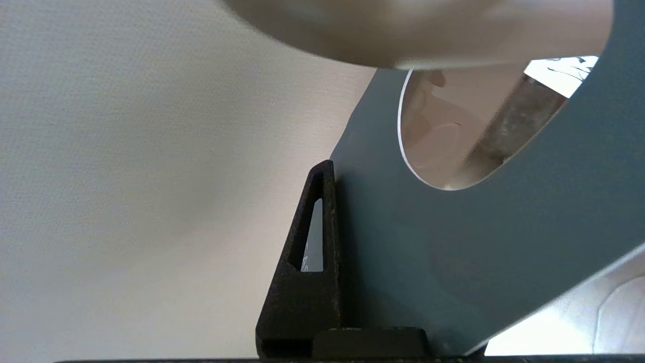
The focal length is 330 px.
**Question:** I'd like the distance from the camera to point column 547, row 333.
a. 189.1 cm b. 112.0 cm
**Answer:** b. 112.0 cm

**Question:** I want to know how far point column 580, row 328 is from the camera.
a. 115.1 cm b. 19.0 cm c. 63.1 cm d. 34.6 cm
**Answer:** a. 115.1 cm

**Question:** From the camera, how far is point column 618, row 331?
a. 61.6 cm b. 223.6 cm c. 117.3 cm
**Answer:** c. 117.3 cm

